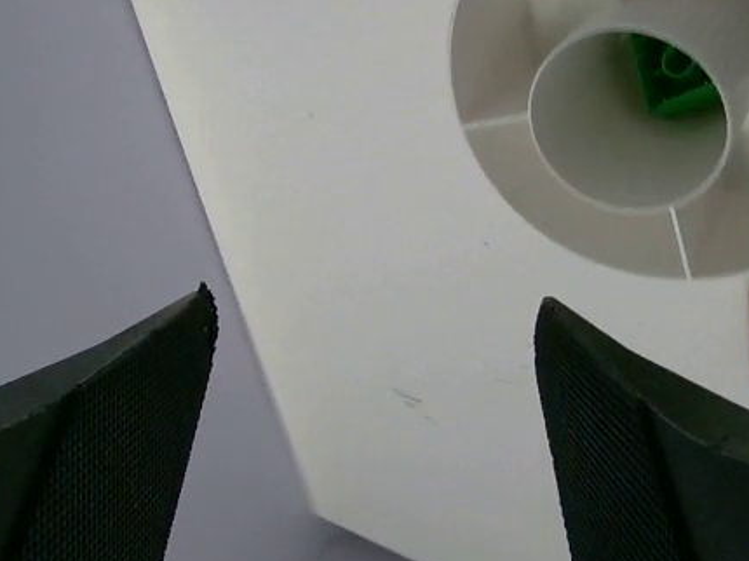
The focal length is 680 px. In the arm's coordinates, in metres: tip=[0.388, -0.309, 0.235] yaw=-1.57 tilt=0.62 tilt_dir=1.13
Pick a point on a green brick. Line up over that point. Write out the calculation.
Green brick: at (671, 79)
Going straight down, the gripper lands at: (600, 81)
Gap right in the picture ≈ 0.022 m
Gap up in the picture ≈ 0.003 m
Picture right, in the arm's axes = (cos(yaw), sin(yaw)) = (cos(-1.57), sin(-1.57)) = (0.001, -1.000)
Picture up, in the arm's axes = (-sin(yaw), cos(yaw)) = (1.000, 0.001)
Move = gap right × picture right + gap up × picture up = 0.022 × (0.001, -1.000) + 0.003 × (1.000, 0.001) = (0.003, -0.022) m
Target = tip + move = (0.388, -0.309) + (0.003, -0.022) = (0.391, -0.331) m
Length of the move = √(0.003² + (-0.022)²) = 0.022 m
Lined up already (within 0.02 m)? 0.022 ≥ 0.02, so no
